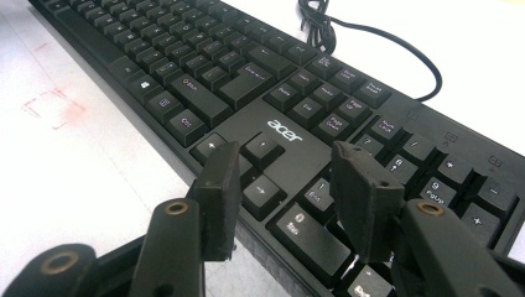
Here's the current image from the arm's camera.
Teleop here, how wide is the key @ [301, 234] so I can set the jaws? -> 1.7 cm or so.
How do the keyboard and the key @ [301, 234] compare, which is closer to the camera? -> The key, I think.
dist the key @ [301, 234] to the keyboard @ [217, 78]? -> ~11.3 cm
